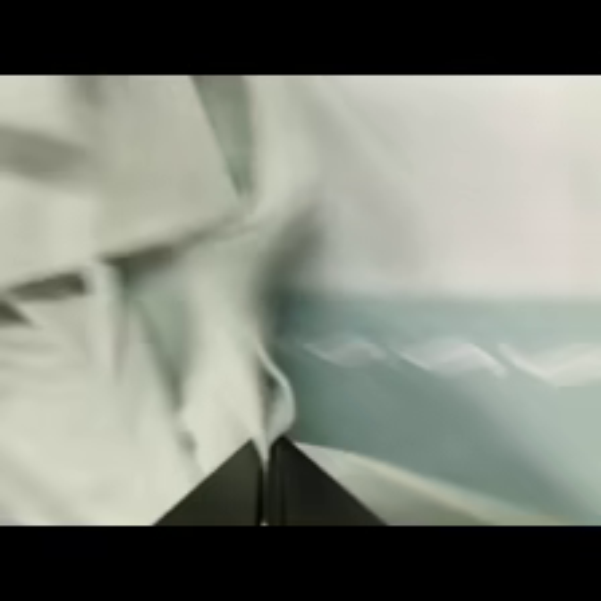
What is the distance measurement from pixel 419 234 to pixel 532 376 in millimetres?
51

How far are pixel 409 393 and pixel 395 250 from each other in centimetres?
4.5

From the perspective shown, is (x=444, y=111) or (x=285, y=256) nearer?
(x=444, y=111)

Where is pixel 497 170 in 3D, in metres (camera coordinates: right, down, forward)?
(0.057, -0.040, 0.149)

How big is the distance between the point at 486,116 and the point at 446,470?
0.11 m

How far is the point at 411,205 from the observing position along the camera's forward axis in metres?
0.17

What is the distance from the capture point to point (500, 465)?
18.5cm

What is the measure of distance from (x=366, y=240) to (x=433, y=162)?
3.2 cm

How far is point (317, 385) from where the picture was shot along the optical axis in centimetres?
20.7

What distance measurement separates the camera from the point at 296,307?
0.666 ft

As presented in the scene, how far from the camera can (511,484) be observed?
7.30 inches

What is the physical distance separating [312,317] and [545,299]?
7.1 cm

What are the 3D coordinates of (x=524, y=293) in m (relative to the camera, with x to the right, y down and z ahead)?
(0.069, -0.011, 0.162)

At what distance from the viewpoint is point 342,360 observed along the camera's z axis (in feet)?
0.66

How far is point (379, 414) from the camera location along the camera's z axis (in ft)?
0.66

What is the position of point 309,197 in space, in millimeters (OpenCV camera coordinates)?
(15, -41, 185)

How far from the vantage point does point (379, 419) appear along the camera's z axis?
20.0 centimetres

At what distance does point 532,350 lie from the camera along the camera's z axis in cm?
16.8

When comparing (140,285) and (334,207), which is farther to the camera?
(140,285)

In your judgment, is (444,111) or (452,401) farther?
(452,401)

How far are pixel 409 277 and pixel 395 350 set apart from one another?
24 mm
